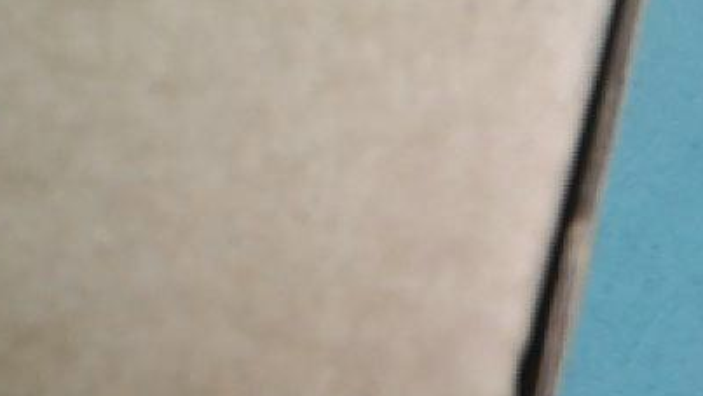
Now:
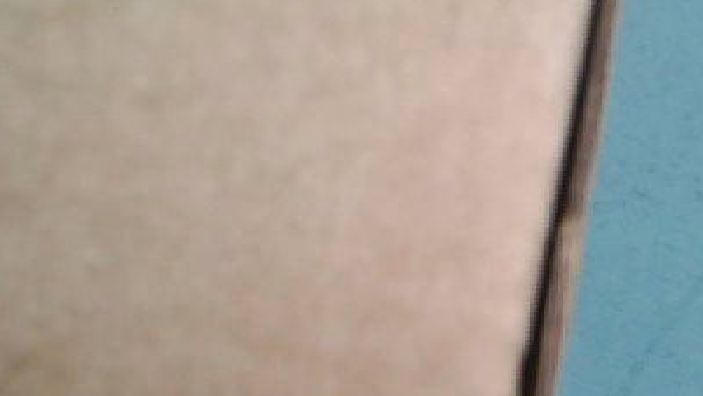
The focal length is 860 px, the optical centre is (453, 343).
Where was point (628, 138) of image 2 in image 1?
out of view
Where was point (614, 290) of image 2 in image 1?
out of view
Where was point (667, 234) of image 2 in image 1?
out of view
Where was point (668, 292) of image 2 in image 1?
out of view
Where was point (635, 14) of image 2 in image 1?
out of view
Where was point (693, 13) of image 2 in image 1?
out of view
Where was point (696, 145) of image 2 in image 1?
out of view
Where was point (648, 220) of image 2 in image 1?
out of view
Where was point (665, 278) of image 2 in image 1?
out of view
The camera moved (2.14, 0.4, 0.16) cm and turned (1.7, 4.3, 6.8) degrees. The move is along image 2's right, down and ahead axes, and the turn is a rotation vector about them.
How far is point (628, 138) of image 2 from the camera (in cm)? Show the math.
In image 1: out of view, so can't triangulate
Estimated depth ≈ 29.0 cm
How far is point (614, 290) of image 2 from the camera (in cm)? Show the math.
In image 1: out of view, so can't triangulate
Estimated depth ≈ 27.7 cm
